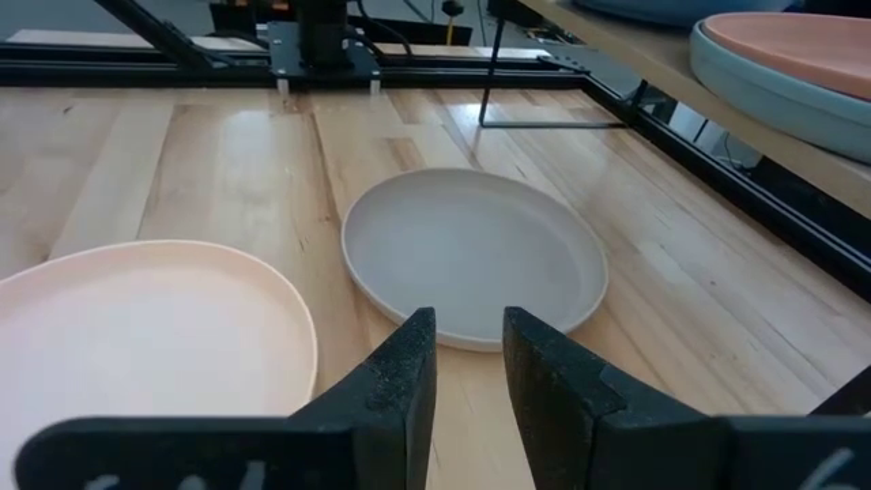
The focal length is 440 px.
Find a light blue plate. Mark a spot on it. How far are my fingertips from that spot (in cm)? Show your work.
Where the fingertips would meet: pixel (475, 322), depth ≈ 10.9 cm
Light blue plate: pixel (818, 115), depth ≈ 16.8 cm
Forward = object depth − fingertip depth = 16.8 − 10.9 = 5.9 cm
Right of the fingertips ≈ 13.8 cm
Down from the fingertips ≈ -6.9 cm
Straight-line distance = √(forward² + right² + down²) = √(5.9² + 13.8² + (-6.9)²) = 16.5 cm
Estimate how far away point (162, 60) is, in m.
0.479
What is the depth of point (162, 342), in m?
0.240
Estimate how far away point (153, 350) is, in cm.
23.5
